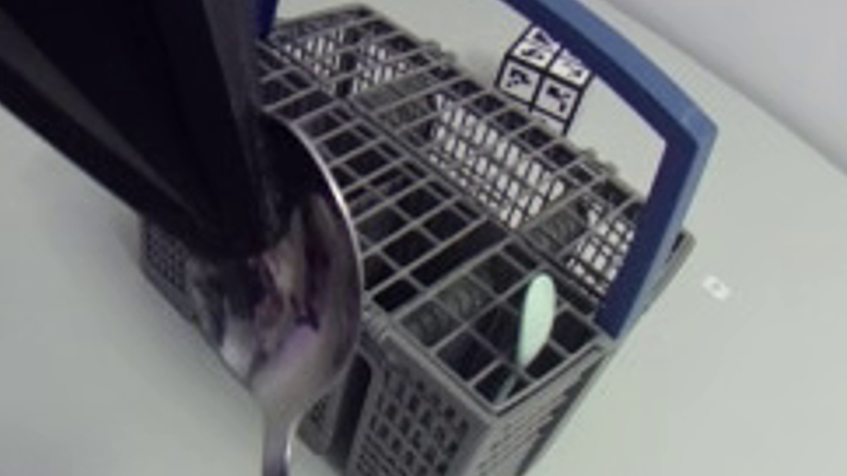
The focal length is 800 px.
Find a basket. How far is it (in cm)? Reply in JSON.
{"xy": [488, 204], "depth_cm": 31.8}
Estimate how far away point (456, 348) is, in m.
0.274
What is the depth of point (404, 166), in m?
0.319
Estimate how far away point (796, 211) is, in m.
0.582
